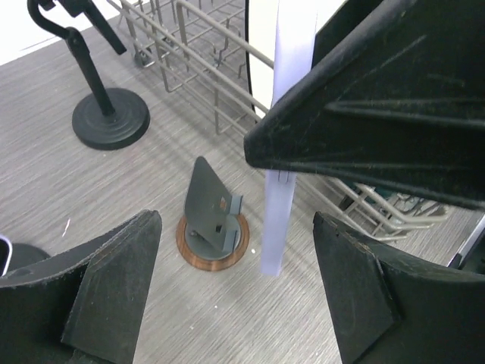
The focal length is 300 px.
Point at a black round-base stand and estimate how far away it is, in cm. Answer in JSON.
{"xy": [114, 132], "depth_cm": 42.6}
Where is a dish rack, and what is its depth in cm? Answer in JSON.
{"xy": [206, 51], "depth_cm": 54.1}
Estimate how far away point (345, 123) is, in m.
0.09
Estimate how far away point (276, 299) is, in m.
0.35
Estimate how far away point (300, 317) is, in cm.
34.6
